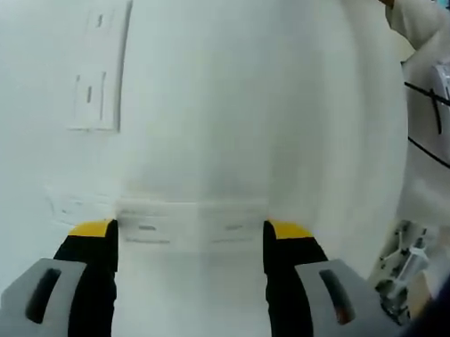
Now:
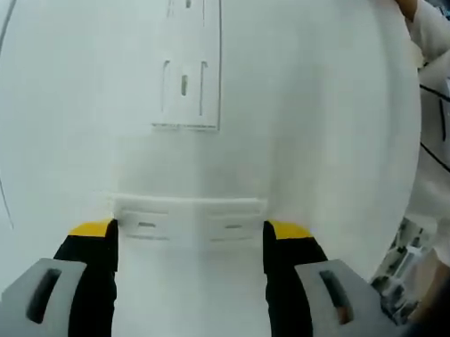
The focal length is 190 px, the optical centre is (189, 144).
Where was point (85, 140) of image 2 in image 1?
[31, 144]
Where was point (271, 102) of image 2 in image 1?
[171, 101]
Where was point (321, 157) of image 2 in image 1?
[243, 158]
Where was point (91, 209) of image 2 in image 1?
[38, 203]
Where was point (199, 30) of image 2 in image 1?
[107, 44]
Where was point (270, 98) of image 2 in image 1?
[170, 98]
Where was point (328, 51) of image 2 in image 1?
[251, 38]
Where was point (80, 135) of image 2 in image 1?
[29, 140]
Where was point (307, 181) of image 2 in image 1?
[227, 186]
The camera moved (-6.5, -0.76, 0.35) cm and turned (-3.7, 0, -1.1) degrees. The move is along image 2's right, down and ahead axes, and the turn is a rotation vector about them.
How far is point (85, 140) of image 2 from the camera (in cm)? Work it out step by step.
Same point in image 1: (31, 144)
Lens distortion: too large to triangulate
Estimated depth ≈ 12.2 cm
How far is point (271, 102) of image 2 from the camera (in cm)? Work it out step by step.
Same point in image 1: (171, 101)
Lens distortion: too large to triangulate
Estimated depth ≈ 11.5 cm
